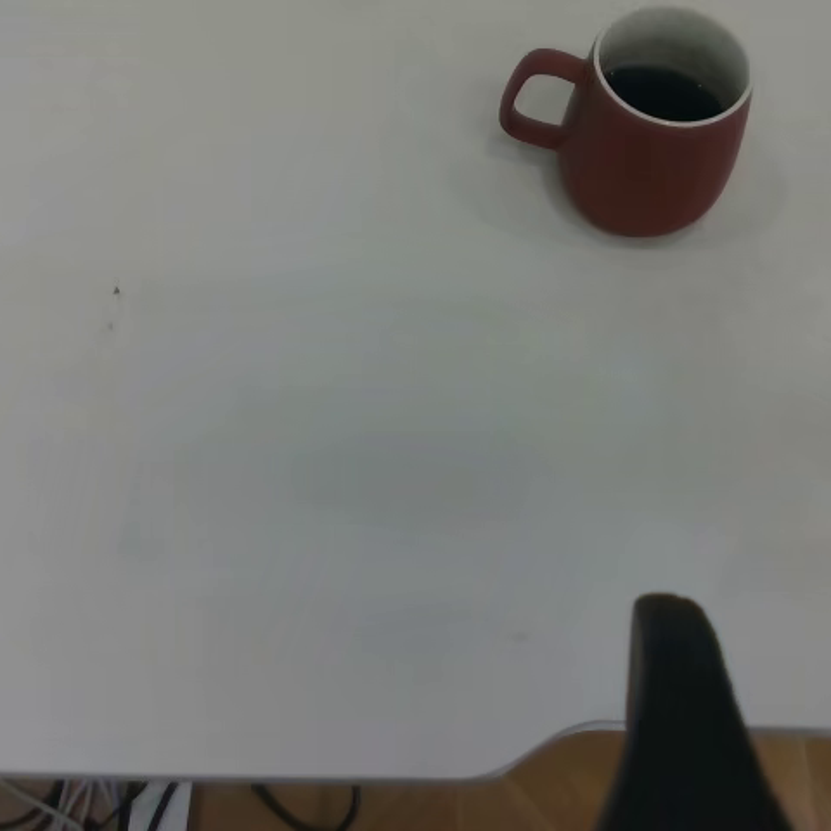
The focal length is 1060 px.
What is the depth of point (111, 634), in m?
0.479
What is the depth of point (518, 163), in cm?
60.8
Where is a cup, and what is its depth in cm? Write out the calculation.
Pixel: (653, 154)
Edges: (562, 183), (728, 32)
Apparent size = sqrt((728 - 562)^2 + (183 - 32)^2) = 224 px
True size: about 11.3 cm
Depth = focal length * true size / apparent size = 1060 * 11.3 / 224 = 53.5 cm
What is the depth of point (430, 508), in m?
0.514
